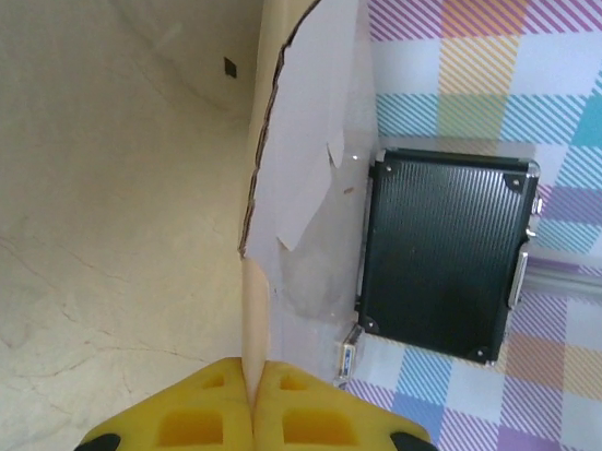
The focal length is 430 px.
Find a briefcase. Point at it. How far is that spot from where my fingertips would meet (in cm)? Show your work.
Where the fingertips would meet: at (253, 387), depth ≈ 9.3 cm
Briefcase: at (446, 251), depth ≈ 59.7 cm
Forward = object depth - fingertip depth = 59.7 - 9.3 = 50.4 cm
Right of the fingertips ≈ 27.4 cm
Down from the fingertips ≈ 0.2 cm
Straight-line distance = √(forward² + right² + down²) = √(50.4² + 27.4² + 0.2²) = 57.4 cm
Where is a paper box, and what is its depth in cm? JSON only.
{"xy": [305, 147], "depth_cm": 39.9}
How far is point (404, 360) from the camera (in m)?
0.84
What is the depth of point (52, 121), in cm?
16.1
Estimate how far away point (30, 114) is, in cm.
15.2
